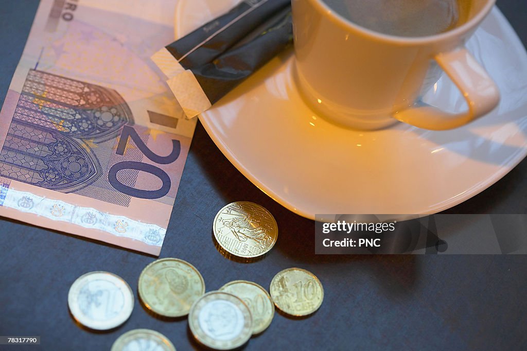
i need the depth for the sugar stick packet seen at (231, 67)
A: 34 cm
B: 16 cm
A
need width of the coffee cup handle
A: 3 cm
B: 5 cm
A
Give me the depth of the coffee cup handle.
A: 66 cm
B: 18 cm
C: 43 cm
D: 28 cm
D
